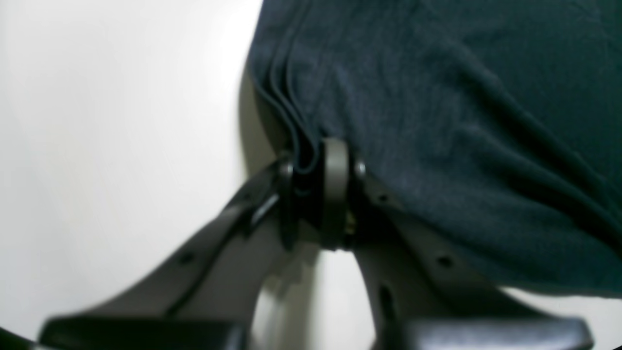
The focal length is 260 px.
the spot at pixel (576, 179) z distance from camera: 6.2 in
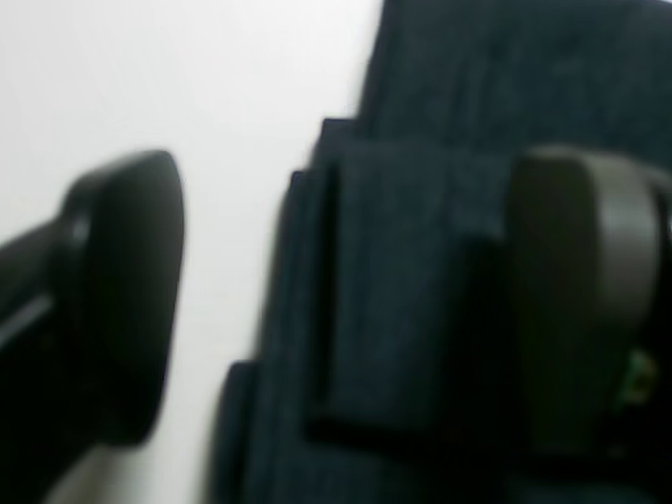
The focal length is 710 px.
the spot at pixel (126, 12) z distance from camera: 6.1 in
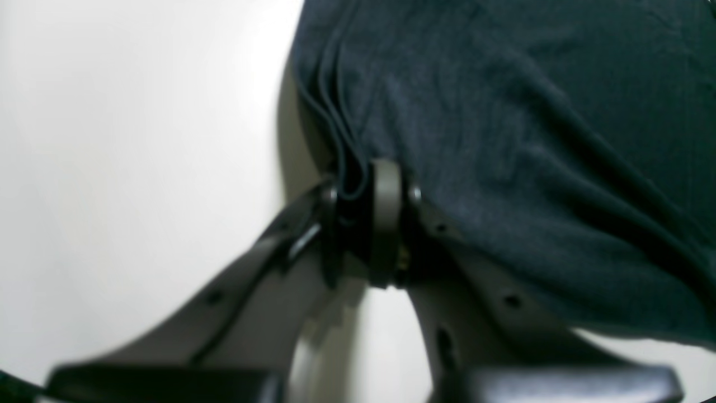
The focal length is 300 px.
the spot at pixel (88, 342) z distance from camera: 4.1 in
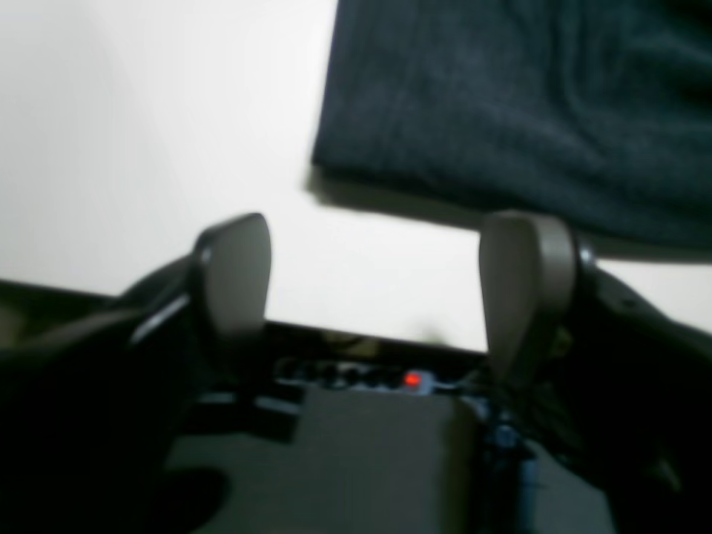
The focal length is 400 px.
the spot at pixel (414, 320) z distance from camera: 6.0 in
